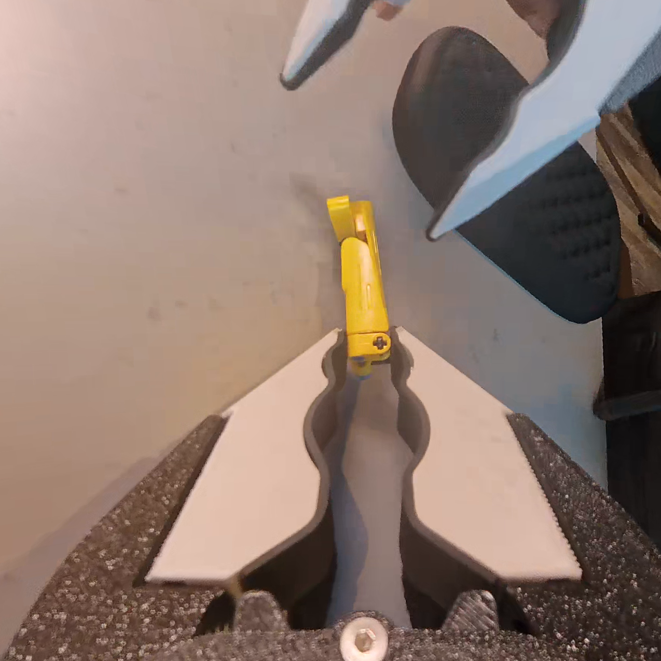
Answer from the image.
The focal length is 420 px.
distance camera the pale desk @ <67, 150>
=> It's about 140 millimeters away.
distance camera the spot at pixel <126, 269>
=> It's about 136 millimeters away.
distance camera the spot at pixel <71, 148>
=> It's about 141 millimeters away.
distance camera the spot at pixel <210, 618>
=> It's about 57 millimeters away.
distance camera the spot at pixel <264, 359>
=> It's about 148 millimeters away.
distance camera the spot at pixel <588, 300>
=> It's about 239 millimeters away.
